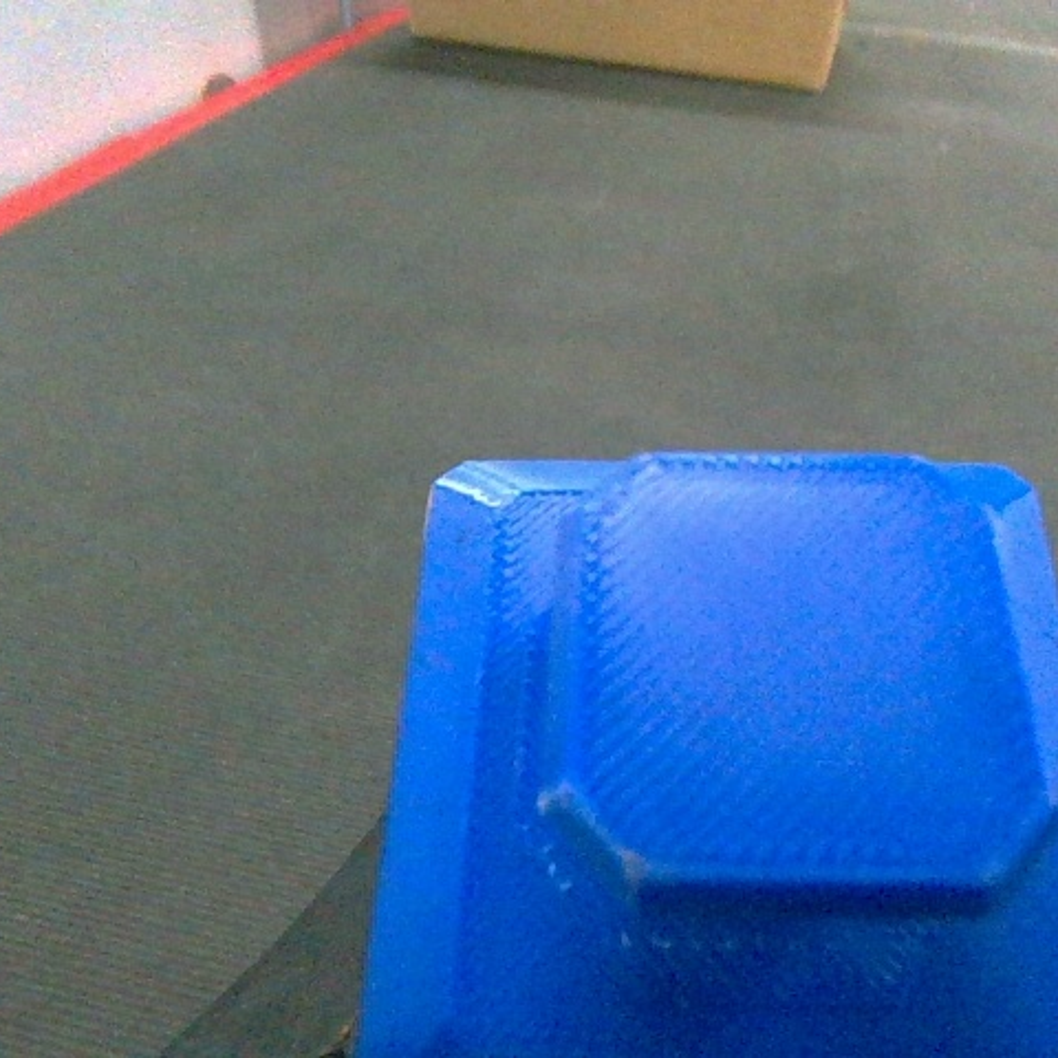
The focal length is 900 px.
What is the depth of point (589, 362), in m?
0.482
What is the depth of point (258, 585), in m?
0.340
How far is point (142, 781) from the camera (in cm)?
27.6
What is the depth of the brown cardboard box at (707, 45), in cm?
95.4
